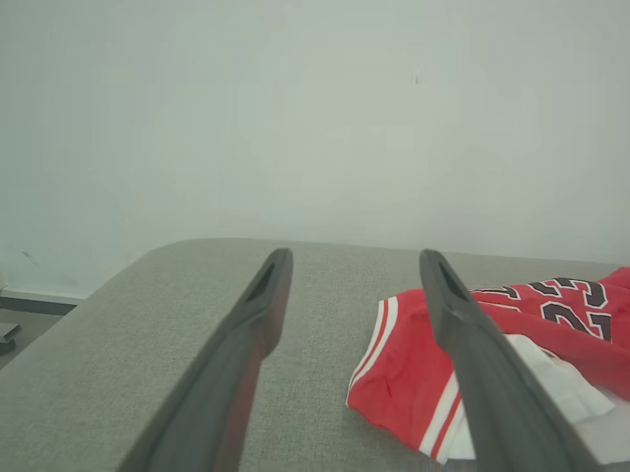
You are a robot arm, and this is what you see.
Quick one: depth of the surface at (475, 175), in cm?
59.0 cm

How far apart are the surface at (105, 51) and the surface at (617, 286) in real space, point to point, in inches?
33.3 in

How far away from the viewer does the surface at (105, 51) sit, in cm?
59.5 cm

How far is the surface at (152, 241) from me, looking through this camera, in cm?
72.9 cm

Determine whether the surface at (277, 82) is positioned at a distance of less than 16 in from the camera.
no

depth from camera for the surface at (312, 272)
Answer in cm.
40.0 cm

